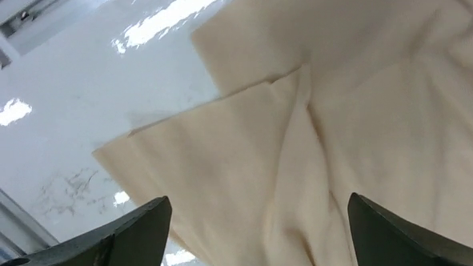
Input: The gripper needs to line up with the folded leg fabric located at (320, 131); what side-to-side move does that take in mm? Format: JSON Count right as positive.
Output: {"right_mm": 43}
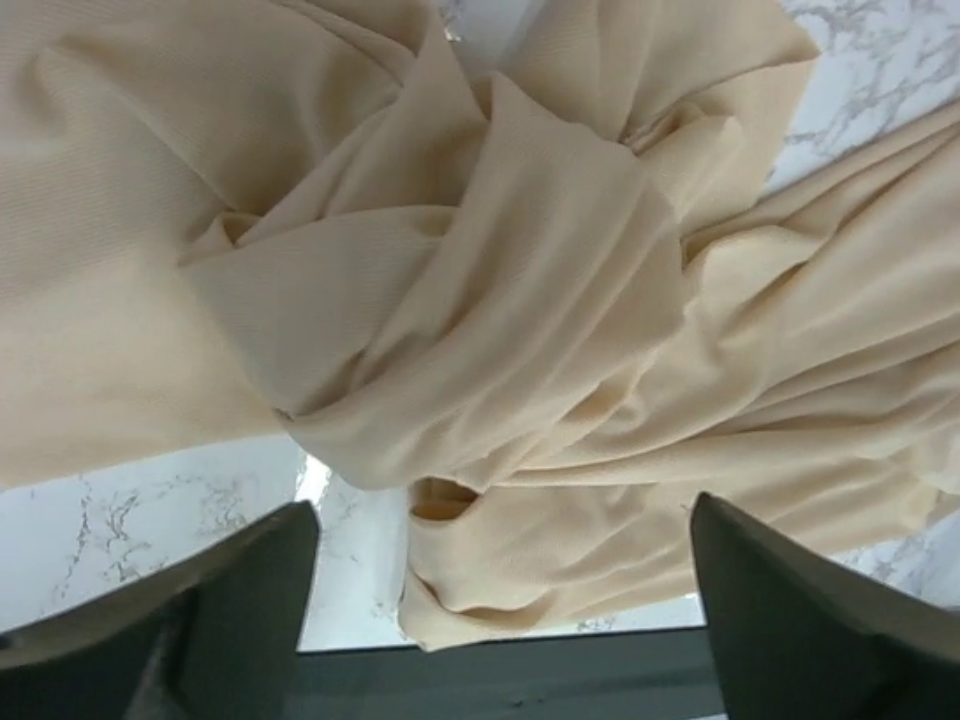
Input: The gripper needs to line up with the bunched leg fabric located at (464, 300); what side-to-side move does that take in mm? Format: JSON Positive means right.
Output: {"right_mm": -8}
